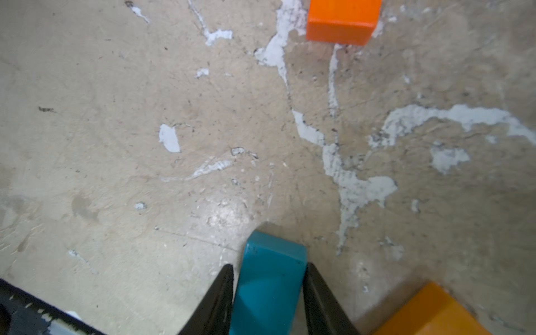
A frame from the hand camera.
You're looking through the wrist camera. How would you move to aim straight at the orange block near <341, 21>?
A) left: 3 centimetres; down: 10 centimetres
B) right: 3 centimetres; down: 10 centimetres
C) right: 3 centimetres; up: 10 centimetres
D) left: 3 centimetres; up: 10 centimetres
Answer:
C
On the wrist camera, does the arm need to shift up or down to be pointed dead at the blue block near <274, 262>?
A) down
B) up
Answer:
B
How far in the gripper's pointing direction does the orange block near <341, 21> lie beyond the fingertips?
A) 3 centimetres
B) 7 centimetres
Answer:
A
